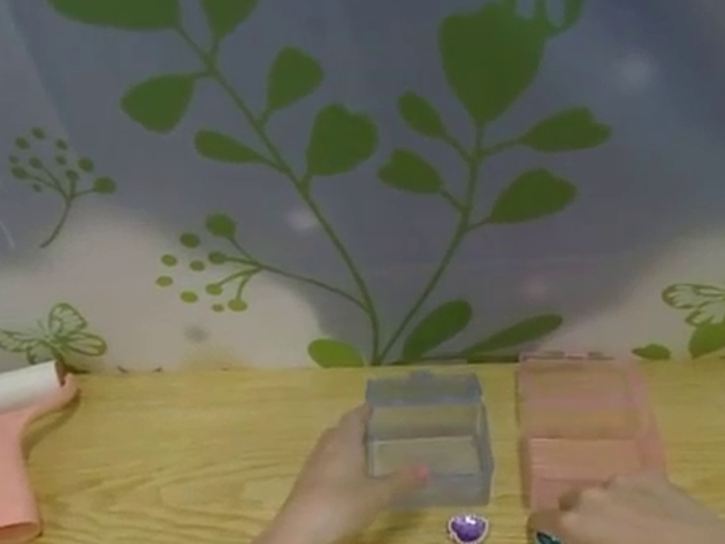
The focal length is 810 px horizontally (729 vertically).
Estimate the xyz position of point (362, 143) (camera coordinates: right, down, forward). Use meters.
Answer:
(0.000, -0.097, 0.576)

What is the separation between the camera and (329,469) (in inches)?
21.18

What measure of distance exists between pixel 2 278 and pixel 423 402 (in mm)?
390

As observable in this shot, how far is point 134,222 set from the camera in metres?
0.648

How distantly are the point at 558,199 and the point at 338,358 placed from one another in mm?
271

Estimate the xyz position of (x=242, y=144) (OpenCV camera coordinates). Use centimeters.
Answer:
(-8.4, -9.8, 58.2)

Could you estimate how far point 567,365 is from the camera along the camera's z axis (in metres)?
0.732

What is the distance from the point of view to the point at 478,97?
0.546 m

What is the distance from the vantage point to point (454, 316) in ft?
2.342

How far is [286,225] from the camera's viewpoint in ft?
2.083

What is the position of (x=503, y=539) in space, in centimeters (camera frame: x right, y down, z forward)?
(10.9, 22.8, 60.4)

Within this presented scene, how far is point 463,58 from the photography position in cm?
52.9

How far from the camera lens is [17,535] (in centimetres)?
63.3

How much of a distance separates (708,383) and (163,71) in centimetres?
53.8

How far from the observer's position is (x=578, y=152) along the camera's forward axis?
57.8 cm
